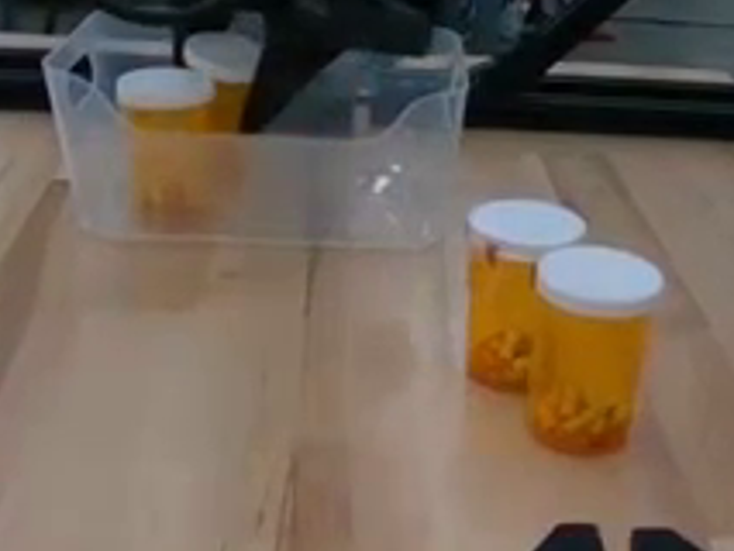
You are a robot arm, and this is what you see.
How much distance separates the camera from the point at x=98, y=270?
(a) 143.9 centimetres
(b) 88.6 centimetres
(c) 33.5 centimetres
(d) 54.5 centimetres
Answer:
(d)
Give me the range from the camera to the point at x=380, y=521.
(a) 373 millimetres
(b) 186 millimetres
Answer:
(a)
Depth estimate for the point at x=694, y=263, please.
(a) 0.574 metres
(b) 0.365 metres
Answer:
(a)
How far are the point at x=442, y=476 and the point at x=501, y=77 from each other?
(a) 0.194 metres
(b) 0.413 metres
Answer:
(b)
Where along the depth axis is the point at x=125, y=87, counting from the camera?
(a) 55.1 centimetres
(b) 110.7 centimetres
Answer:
(a)
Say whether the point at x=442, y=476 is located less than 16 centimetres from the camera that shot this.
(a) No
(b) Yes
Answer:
(a)
